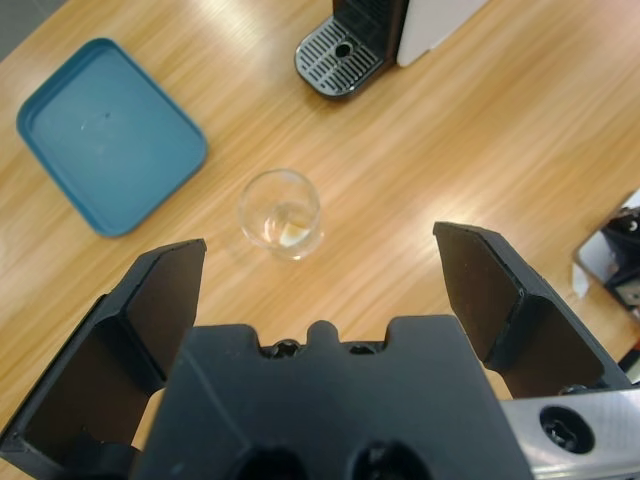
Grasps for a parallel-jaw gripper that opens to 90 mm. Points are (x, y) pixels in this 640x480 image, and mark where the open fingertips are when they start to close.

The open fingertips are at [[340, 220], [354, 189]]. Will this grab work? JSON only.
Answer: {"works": false, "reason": "misses"}

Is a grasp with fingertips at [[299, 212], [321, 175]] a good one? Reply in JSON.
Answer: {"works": true}

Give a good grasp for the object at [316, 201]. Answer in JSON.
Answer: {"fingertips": [[300, 197], [322, 184]]}

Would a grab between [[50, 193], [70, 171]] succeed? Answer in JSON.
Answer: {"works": true}

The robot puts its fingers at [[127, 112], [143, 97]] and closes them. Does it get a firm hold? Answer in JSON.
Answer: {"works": false, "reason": "misses"}

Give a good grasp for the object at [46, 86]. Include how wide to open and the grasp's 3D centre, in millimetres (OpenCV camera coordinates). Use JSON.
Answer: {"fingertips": [[151, 96], [167, 81]], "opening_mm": 27, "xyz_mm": [-204, -208, 360]}

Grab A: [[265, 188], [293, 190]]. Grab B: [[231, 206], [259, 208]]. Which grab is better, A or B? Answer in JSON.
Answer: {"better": "B", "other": "finger_hits_object"}

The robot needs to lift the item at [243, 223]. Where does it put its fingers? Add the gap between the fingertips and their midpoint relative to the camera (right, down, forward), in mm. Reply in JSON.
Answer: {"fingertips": [[231, 211], [255, 213]], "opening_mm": 27, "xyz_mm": [-92, -52, 331]}

